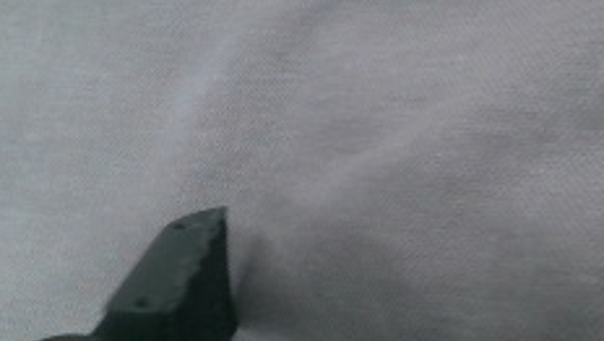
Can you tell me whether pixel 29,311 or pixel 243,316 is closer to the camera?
pixel 243,316
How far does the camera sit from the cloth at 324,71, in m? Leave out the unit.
0.107
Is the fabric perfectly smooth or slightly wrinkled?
Slightly wrinkled
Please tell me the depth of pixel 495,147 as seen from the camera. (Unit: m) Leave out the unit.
0.085
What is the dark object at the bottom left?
Probably a gripper finger
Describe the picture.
A blurry close-up of greyish fabric with soft creases, with a dark gripper finger poking in at the lower left.
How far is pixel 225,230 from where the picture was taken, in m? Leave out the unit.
0.092
